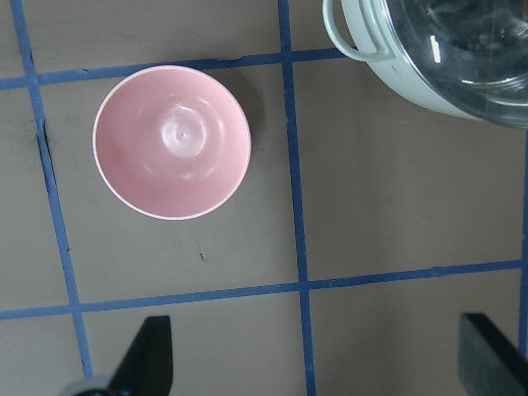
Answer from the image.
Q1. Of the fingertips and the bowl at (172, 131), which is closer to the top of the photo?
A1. the bowl at (172, 131)

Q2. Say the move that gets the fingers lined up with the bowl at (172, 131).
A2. 0.110 m to the left, 0.050 m up

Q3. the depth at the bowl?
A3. 0.447 m

